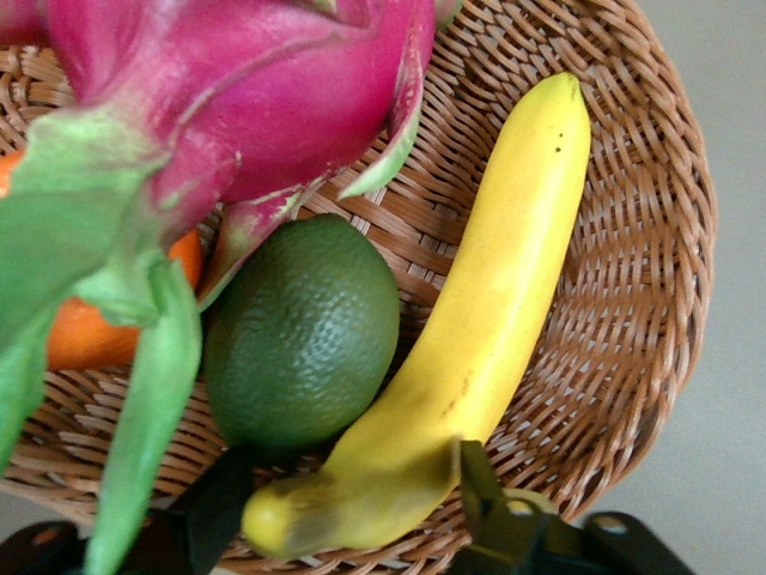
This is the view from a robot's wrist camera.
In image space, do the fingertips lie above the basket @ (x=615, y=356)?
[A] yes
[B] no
B
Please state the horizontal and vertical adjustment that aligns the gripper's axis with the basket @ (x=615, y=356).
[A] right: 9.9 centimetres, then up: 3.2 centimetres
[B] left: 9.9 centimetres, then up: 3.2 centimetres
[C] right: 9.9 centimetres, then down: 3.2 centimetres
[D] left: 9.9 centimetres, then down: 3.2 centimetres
A
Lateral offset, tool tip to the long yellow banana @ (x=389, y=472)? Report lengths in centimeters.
Right: 1.2 centimetres.
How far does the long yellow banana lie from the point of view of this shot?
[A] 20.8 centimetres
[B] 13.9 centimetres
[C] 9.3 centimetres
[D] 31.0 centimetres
B
